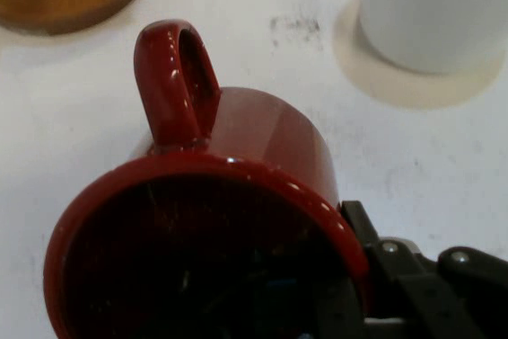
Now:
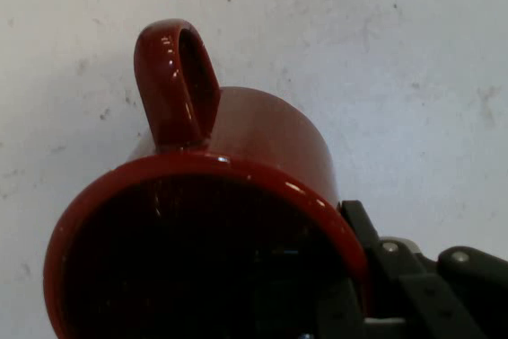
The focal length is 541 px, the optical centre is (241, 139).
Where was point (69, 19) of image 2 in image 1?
[126, 129]
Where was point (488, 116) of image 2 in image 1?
hidden
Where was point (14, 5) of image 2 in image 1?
[78, 111]
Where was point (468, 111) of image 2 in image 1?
hidden
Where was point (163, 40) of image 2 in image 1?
moved
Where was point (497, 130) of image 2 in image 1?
out of view
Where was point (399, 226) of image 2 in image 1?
out of view
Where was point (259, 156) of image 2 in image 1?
moved
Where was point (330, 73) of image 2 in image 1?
hidden
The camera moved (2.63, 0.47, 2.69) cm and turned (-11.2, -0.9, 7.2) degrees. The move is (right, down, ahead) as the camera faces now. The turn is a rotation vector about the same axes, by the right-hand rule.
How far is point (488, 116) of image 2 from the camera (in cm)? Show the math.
Same point in image 1: hidden, so can't triangulate
Estimated depth ≈ 27.1 cm
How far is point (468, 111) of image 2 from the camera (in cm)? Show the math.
Same point in image 1: hidden, so can't triangulate
Estimated depth ≈ 27.3 cm
